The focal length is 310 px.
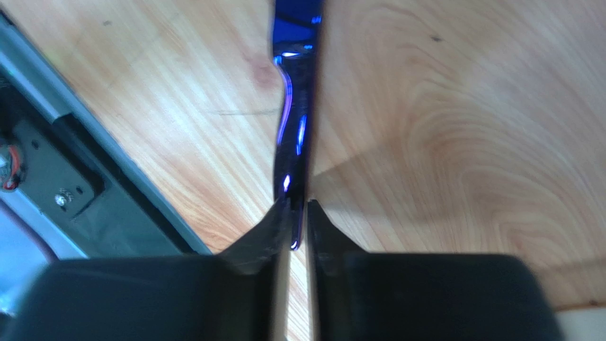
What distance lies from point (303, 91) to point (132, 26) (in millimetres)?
89

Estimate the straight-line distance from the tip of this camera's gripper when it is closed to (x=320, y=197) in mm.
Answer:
12

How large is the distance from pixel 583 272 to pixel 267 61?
153 mm

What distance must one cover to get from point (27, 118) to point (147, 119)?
9.9 centimetres

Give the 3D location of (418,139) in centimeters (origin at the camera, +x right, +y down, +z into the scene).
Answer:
(4.7, -1.2, 11.9)

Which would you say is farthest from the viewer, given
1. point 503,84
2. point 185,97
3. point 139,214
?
point 139,214

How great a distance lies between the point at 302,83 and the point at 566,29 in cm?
8.4

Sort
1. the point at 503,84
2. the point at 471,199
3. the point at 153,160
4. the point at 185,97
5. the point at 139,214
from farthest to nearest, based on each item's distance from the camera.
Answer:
the point at 139,214 → the point at 153,160 → the point at 185,97 → the point at 471,199 → the point at 503,84

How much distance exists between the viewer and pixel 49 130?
0.202 m

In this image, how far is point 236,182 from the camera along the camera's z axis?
169mm

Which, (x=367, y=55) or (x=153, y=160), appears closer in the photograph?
(x=367, y=55)

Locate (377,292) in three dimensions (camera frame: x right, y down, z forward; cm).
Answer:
(0.8, 1.3, 3.3)

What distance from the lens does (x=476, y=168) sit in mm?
117

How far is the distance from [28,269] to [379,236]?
1.421 ft

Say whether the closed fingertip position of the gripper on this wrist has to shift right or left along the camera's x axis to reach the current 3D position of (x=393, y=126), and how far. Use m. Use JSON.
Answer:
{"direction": "right", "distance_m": 0.038}

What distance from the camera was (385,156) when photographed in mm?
128

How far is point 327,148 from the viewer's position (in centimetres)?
13.6

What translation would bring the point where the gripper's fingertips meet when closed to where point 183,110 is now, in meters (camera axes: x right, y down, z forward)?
(-0.058, -0.048, 0.007)

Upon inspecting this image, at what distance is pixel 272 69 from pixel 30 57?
6.86 inches

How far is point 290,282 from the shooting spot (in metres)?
0.197

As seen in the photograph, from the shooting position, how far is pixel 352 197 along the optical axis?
145 millimetres

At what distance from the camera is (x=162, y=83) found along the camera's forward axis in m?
0.153

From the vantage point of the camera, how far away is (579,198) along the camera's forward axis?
10.8 centimetres

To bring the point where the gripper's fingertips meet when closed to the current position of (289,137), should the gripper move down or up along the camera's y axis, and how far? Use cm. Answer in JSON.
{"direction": "up", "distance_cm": 3.1}

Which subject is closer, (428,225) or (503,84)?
(503,84)

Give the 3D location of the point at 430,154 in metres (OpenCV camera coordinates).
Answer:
(0.052, -0.006, 0.120)

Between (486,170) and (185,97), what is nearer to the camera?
(486,170)
